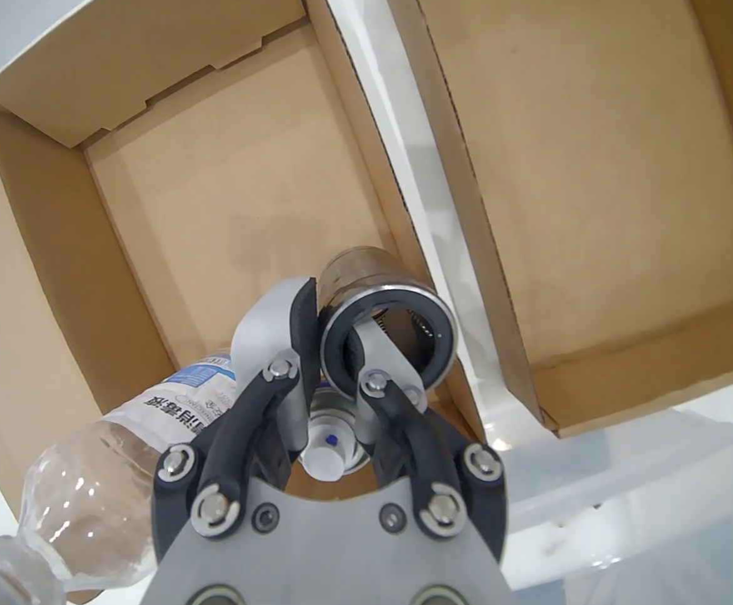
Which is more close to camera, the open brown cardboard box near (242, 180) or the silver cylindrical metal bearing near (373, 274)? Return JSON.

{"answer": "silver cylindrical metal bearing"}

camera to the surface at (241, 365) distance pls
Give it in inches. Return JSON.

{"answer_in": 3.9}

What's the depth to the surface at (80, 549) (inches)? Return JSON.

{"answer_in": 3.1}

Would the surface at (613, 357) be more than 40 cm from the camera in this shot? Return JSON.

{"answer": false}

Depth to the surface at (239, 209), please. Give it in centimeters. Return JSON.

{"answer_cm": 21.2}

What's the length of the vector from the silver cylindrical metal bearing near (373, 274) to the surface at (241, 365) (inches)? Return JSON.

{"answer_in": 2.5}

